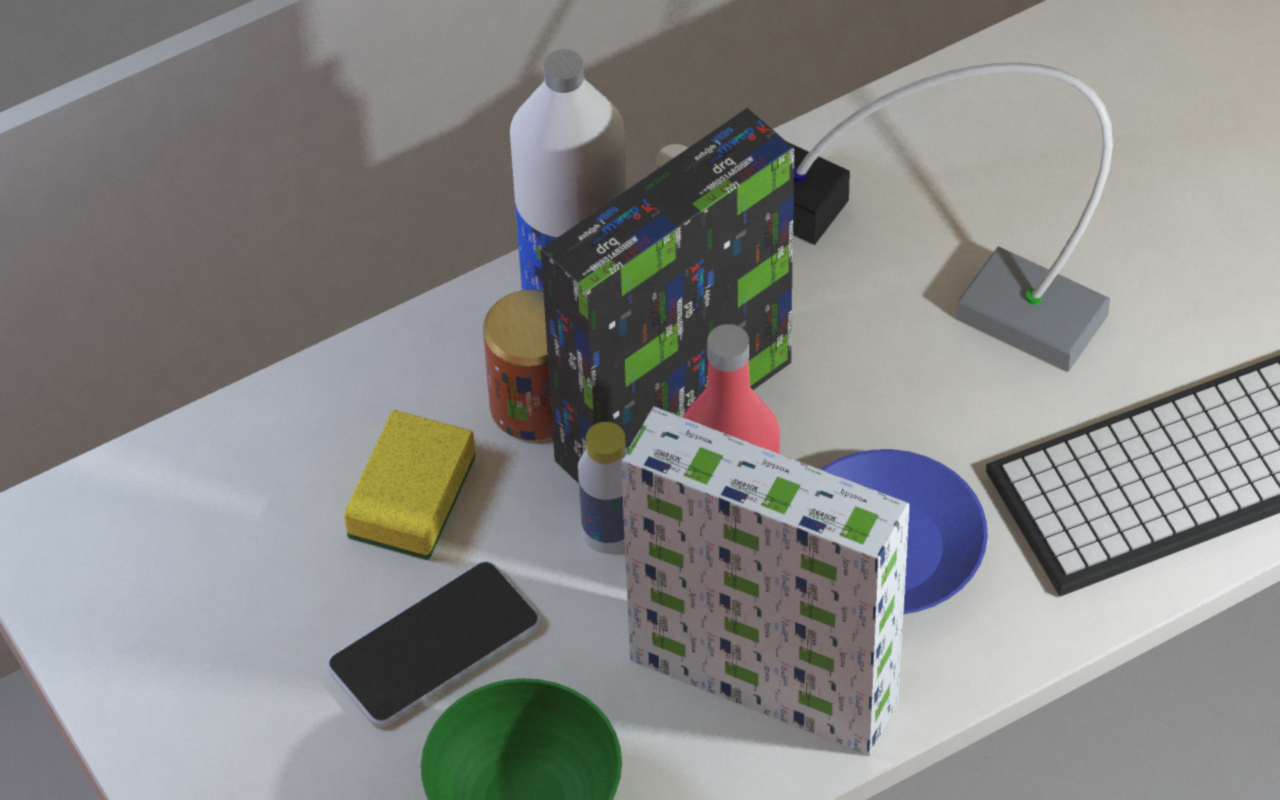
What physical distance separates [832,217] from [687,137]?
47.5cm

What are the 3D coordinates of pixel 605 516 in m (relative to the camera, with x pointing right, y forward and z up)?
(-0.027, 3.176, -0.090)

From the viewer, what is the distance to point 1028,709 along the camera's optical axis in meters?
3.151

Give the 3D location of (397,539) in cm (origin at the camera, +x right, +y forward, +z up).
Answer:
(-18.9, 320.6, -10.9)

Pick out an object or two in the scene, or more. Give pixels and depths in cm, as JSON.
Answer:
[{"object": "can", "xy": [518, 366], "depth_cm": 319.8}, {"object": "box", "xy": [670, 284], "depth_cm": 310.4}]

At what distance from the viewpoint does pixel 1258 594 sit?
3.919 m

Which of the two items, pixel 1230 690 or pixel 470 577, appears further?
pixel 1230 690

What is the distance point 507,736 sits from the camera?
122.19 inches

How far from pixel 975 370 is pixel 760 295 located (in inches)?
8.30

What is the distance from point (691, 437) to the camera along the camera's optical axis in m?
2.954

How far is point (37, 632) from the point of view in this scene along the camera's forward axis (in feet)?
10.452

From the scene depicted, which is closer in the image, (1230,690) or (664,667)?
(664,667)

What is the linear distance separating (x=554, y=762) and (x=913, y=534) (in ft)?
1.131

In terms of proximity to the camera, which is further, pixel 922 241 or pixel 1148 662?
pixel 1148 662

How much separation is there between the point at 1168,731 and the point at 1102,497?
0.670 metres

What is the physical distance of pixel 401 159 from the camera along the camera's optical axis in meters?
3.643

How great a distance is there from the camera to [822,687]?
305.8 cm

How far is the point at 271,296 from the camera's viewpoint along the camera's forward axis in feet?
12.096
